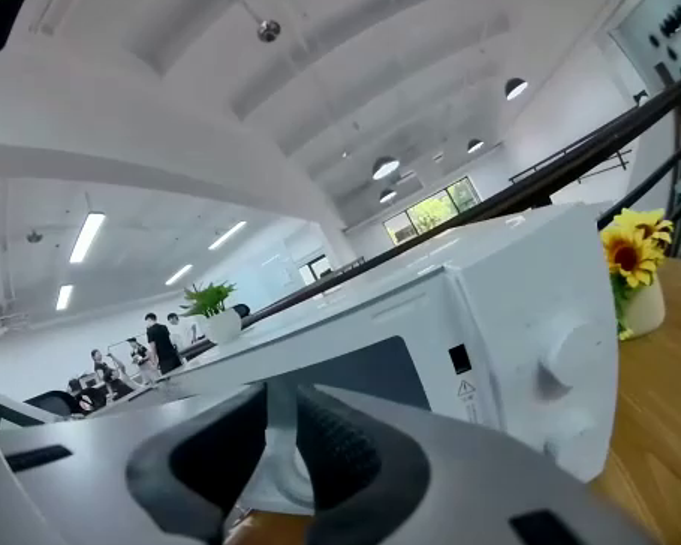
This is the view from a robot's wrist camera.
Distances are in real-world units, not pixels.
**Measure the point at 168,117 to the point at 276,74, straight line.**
5.9 ft.

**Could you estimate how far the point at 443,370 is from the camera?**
0.5 ft.

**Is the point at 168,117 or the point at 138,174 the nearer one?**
The point at 138,174.

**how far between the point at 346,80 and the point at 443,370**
14.1 ft.

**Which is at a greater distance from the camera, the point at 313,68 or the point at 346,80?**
The point at 346,80.

